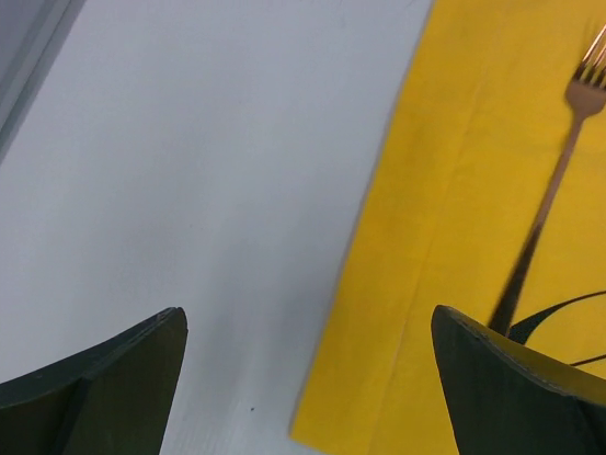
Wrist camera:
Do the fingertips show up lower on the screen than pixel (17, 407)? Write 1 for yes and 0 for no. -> 0
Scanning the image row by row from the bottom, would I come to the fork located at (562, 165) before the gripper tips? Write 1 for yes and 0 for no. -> 0
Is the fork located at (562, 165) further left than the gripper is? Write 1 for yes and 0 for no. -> 0
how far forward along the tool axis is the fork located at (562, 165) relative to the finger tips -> 12.3 cm
